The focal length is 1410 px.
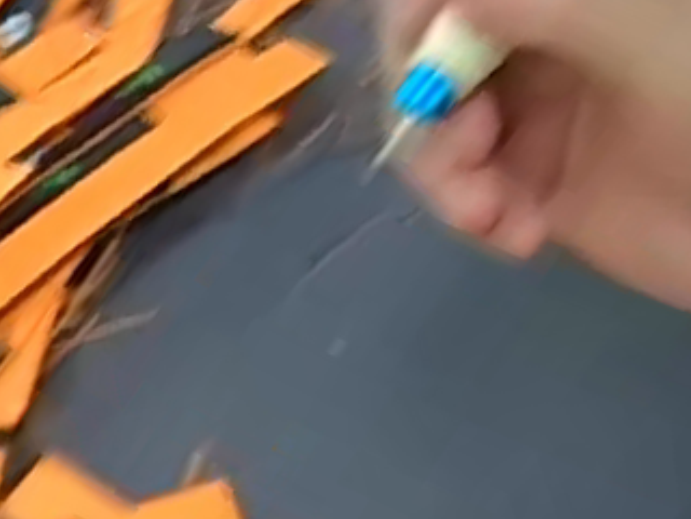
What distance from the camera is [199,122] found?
0.469 metres

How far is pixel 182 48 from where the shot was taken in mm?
489

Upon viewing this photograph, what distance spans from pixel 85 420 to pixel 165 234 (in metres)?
0.072

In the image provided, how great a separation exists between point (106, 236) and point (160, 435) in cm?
7.1

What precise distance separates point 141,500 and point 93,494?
0.013m

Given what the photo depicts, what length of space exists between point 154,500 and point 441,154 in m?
0.139

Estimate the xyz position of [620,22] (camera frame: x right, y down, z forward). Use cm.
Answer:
(5.5, -4.7, 28.8)

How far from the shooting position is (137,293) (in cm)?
43.1

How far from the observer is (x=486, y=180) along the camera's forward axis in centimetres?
30.8

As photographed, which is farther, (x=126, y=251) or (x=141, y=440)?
(x=126, y=251)

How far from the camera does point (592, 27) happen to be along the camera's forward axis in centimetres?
28.8

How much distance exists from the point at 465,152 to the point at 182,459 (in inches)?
5.43

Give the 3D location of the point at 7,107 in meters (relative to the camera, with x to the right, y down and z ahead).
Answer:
(-0.112, -0.050, 0.460)

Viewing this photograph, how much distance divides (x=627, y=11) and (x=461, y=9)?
3.3cm

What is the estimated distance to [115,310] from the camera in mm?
426

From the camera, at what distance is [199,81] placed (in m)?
0.478

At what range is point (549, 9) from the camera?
28.8 cm

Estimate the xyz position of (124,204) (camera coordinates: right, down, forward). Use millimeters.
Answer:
(-70, -17, 442)

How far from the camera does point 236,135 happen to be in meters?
0.468
